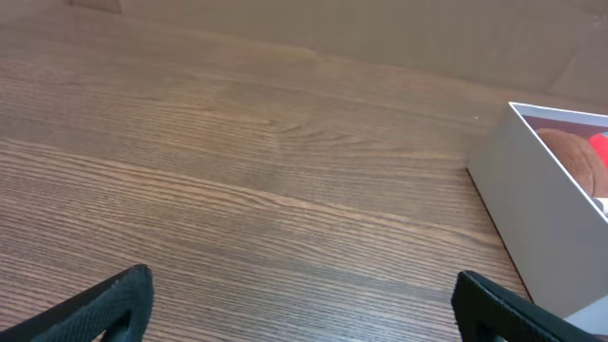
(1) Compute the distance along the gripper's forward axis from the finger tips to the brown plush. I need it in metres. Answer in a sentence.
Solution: The fingertips would draw even with the brown plush after a forward move of 0.188 m.
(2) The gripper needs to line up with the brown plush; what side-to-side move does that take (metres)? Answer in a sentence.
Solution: Taken left-right from the claw, the brown plush is located 0.249 m right.
